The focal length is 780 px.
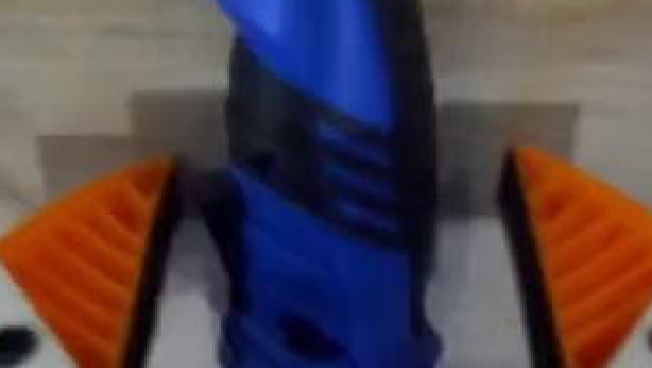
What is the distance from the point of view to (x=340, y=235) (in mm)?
170

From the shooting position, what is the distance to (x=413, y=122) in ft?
0.549

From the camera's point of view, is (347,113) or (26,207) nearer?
(347,113)

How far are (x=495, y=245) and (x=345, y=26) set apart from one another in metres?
0.096

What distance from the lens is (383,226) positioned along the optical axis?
0.172m

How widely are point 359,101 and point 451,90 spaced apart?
0.049 meters

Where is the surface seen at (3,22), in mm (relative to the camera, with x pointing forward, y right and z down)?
(183, -77, -38)

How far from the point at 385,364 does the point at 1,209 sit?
0.108 meters

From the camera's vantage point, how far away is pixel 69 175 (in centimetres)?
20.2

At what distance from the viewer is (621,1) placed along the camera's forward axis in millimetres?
192

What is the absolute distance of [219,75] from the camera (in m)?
0.193

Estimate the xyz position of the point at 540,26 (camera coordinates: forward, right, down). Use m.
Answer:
(0.193, 0.054, -0.040)

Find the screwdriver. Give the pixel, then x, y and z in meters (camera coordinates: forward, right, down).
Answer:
(326, 52), at (0.153, 0.000, -0.026)

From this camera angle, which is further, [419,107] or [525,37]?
[525,37]

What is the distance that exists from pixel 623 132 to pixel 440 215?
0.054 metres

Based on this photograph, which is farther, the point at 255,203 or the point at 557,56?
the point at 557,56

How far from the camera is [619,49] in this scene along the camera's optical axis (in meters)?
0.198

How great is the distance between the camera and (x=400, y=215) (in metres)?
0.173
